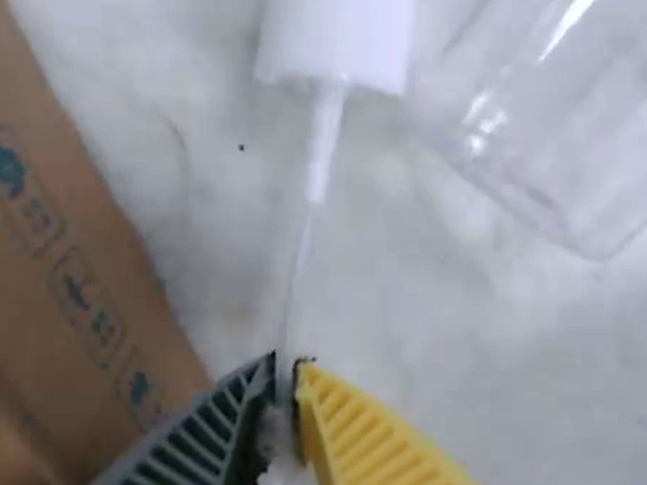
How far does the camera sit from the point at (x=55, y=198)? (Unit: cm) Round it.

around 12 centimeters

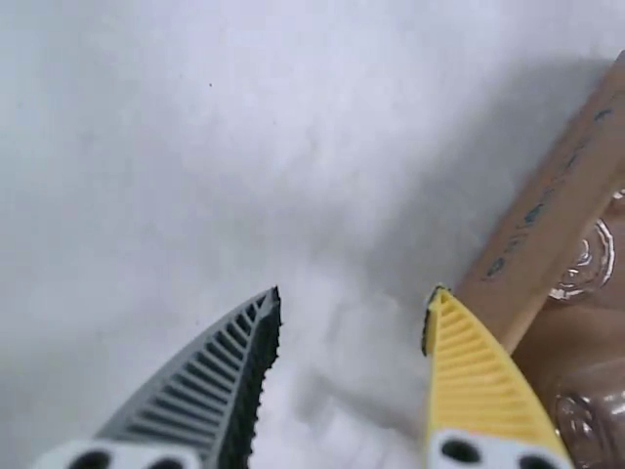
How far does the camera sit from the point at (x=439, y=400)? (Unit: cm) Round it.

around 9 centimeters

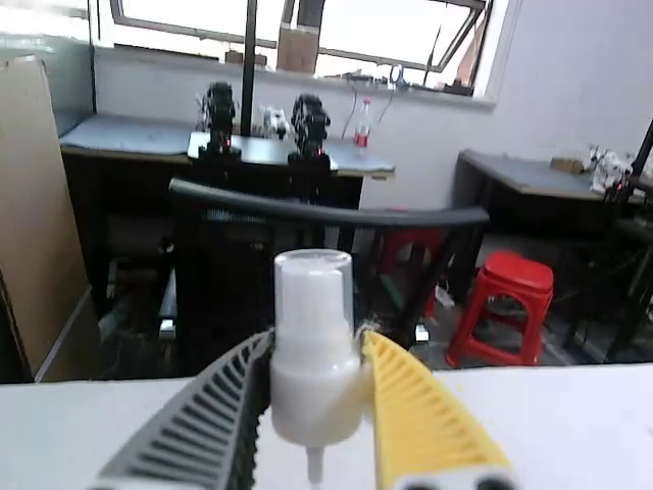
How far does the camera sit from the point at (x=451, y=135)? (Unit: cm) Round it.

around 217 centimeters

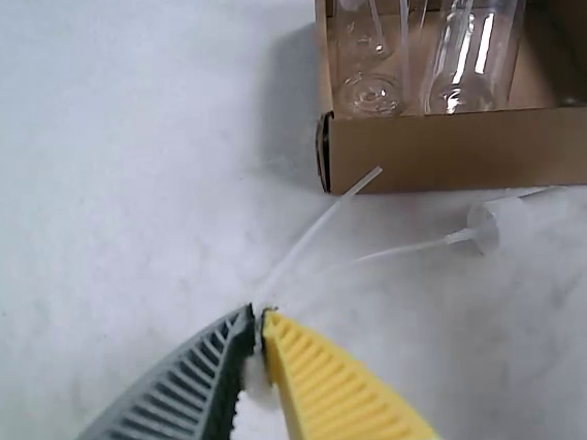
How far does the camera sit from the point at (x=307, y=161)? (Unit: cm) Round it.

around 27 centimeters

